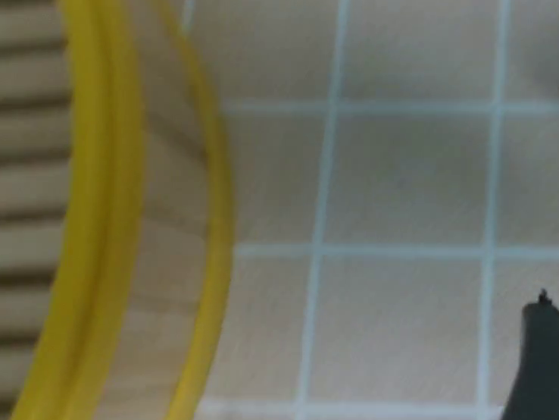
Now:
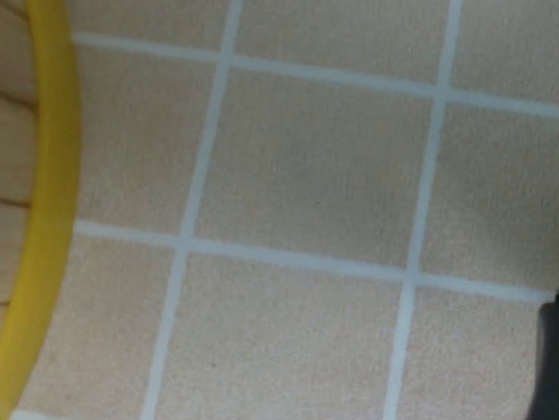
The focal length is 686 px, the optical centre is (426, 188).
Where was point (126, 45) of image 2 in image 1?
[258, 109]
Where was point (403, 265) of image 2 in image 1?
[481, 244]
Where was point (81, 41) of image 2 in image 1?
[227, 109]
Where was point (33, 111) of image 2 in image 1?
[204, 161]
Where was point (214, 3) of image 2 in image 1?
[318, 68]
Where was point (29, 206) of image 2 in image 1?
[207, 235]
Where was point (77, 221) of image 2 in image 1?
[236, 246]
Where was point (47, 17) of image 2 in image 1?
[204, 94]
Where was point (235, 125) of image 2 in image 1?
[343, 155]
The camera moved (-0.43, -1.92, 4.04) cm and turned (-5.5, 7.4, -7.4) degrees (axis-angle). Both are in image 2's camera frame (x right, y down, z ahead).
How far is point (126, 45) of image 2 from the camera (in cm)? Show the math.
Same point in image 1: (258, 109)
Lens distortion: small
With the camera's turn undone = (258, 109) rotated by (5.5, -7.4, 7.4) degrees = (174, 8)
Parallax in x = 174 - 126 = 48 px
Pixels from centre = 174 - 426 = -252 px
Depth = (focal length · move right - pixels from centre · move ahead) / parallax = (686 · (-0.43) - (-252) · 4.04) / 48 = (-294.98 - (-1018.08)) / 48 = 723.1 / 48 = 15.1 cm
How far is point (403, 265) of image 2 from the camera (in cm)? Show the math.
Same point in image 1: (481, 244)
Lens distortion: small
With the camera's turn undone = (481, 244) rotated by (5.5, -7.4, 7.4) degrees = (389, 179)
Parallax in y = 179 - 265 = -86 px
Pixels from centre = 179 - 188 = -9 px
Depth = (focal length · move down - pixels from centre · move ahead) / parallax = (686 · (-1.92) - (-9) · 4.04) / (-86) = (-1317.12 - (-36.36)) / (-86) = -1280.76 / (-86) = 14.9 cm
